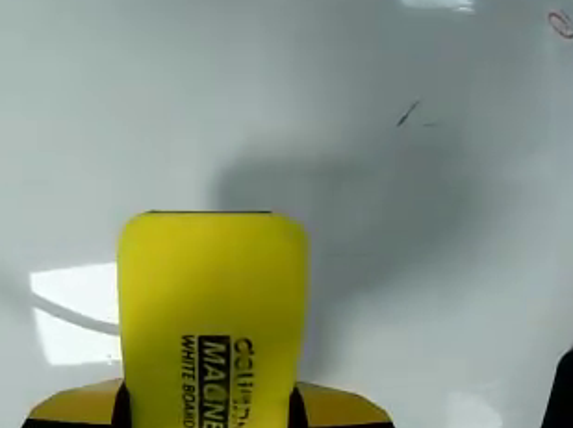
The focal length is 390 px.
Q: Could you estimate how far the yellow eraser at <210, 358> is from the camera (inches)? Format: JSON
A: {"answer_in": 3.5}
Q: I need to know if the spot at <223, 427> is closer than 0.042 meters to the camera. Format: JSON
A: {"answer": false}
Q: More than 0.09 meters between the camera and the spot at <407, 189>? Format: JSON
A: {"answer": true}
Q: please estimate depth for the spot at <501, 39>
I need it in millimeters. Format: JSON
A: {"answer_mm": 187}
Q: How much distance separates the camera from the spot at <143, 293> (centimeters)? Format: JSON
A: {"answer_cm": 8.6}
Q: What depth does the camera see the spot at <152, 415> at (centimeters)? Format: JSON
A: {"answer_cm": 8.7}
